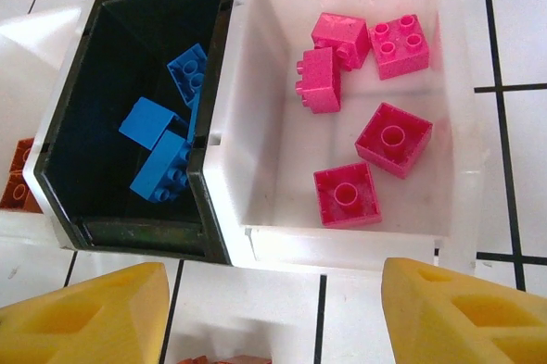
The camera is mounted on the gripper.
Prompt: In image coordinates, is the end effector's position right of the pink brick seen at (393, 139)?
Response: no

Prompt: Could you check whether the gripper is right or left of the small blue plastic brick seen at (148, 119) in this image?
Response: right

